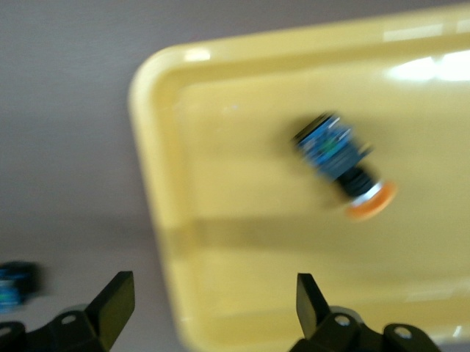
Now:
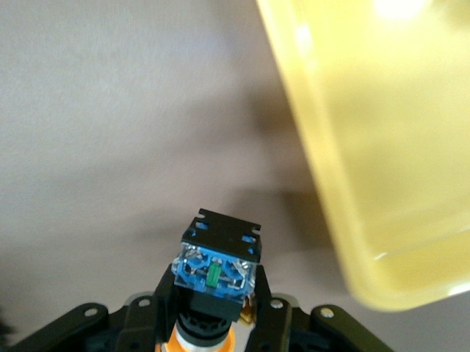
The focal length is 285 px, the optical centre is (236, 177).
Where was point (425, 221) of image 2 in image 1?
[262, 297]
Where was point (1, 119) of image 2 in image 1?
out of view
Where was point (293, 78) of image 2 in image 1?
[162, 186]
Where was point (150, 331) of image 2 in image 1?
on the gripper
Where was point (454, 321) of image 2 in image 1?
out of view
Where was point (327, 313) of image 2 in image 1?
on the gripper
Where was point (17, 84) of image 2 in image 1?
out of view
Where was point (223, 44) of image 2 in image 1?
[132, 143]
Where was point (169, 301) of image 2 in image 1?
on the gripper
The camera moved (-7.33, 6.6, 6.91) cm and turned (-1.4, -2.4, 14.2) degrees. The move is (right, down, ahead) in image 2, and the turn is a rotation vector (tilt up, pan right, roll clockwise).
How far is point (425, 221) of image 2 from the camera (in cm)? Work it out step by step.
In image 1: (262, 297)
Lens distortion: small
Corrected for the turn = (262, 297) rotated by (1.4, 2.4, -14.2) degrees = (301, 278)
Parallax in x = 301 - 425 = -124 px
Pixels from centre = 301 - 236 = 65 px
Depth = (focal length * move right - pixels from centre * move ahead) / parallax = (285 * (-7.33) - 65 * 6.91) / (-124) = (-2089.05 - 449.15) / (-124) = -2538.2 / (-124) = 20.5 cm
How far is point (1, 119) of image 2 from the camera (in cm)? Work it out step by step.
In image 1: out of view, so can't triangulate
Depth by eye ~ 17.8 cm
